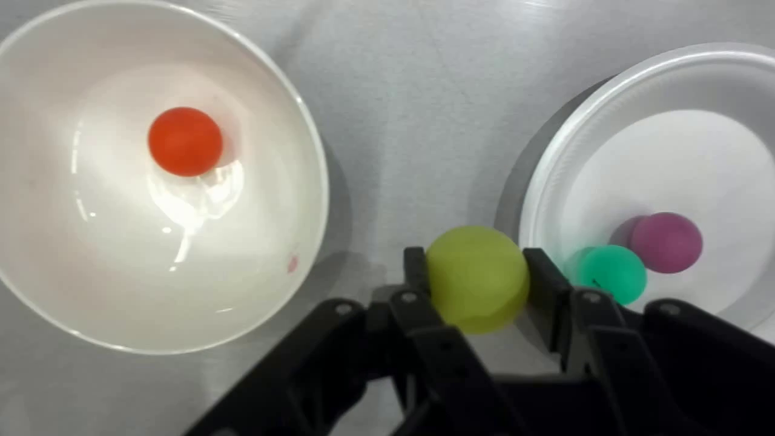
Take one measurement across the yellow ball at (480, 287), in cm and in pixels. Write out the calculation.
Real size: about 3.9 cm
Edges: (473, 226), (485, 331)
Size in pixels = sqrt((485 - 473)^2 + (331 - 226)^2) = 106 px
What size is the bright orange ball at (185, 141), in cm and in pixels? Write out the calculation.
Real size: about 3.9 cm
Edges: (185, 107), (185, 176)
Size in pixels = 176 - 107 = 69 px
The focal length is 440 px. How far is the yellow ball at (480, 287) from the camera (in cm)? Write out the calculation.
Distance = focal length * real size / size in pixels = 440 * 3.9 / 106 = 16.2 cm
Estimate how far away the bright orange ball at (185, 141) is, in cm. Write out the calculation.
Distance = focal length * real size / size in pixels = 440 * 3.9 / 69 = 24.9 cm
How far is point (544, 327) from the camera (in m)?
0.14
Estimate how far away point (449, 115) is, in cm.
29.0
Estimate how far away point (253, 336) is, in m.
0.32
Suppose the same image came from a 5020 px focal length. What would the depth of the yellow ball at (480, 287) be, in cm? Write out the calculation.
Distance = focal length * real size / size in pixels = 5020 * 3.9 / 106 = 184.7 cm
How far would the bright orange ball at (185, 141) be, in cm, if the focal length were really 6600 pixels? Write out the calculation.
Distance = focal length * real size / size in pixels = 6600 * 3.9 / 69 = 373.0 cm
